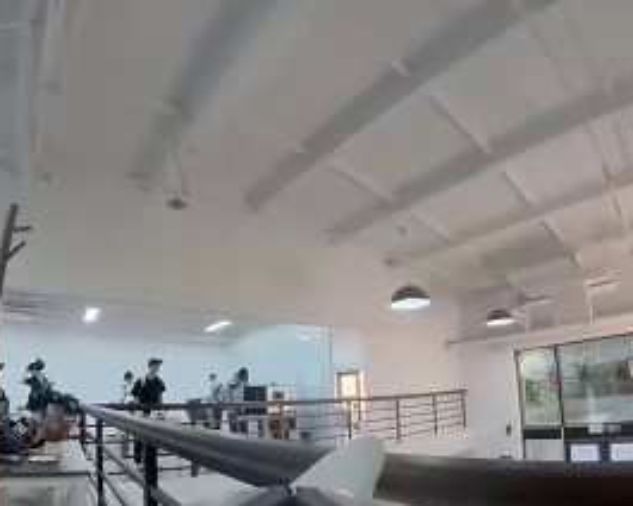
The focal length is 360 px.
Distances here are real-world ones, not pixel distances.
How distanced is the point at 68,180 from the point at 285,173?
2.551m

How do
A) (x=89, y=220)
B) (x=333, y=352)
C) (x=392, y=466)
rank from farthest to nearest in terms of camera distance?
(x=333, y=352) > (x=89, y=220) > (x=392, y=466)

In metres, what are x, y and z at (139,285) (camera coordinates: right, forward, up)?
(-2.055, 3.926, -0.332)

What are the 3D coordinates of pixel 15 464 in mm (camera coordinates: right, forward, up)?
(-1449, 1211, -955)

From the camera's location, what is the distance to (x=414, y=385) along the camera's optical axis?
217.93 inches

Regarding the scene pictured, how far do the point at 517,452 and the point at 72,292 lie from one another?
690.4cm

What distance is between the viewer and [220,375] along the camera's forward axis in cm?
529.4

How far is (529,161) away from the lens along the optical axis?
4.043 meters

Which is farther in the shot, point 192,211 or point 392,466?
point 192,211

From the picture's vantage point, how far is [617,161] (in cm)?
373.5

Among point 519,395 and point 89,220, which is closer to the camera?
point 89,220

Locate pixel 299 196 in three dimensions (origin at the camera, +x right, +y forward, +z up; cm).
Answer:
(-22.0, 487.0, 75.4)

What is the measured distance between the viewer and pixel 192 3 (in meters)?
2.351

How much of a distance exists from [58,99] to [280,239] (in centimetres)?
323.4

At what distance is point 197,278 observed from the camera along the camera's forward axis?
4343mm

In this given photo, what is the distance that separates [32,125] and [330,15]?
8.847 ft

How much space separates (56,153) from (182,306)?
2.214 metres

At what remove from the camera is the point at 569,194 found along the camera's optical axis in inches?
173.32

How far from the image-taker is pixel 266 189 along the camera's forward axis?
466.1cm

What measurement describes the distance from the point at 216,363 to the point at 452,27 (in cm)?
516.9

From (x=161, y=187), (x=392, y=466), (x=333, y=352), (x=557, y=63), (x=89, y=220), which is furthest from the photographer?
(x=333, y=352)

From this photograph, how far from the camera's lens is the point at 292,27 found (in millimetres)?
2637

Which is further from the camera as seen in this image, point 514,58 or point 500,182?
point 500,182
